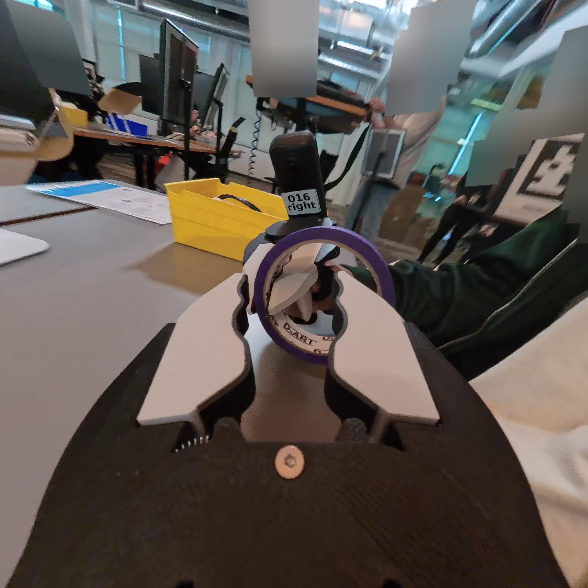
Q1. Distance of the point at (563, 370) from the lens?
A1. Close to 226 mm.

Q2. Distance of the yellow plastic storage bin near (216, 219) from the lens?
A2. Close to 428 mm.

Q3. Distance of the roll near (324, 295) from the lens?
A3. Close to 235 mm.

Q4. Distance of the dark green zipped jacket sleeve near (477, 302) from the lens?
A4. Close to 352 mm.

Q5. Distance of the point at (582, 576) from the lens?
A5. Close to 163 mm.

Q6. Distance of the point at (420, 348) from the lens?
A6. Close to 81 mm.

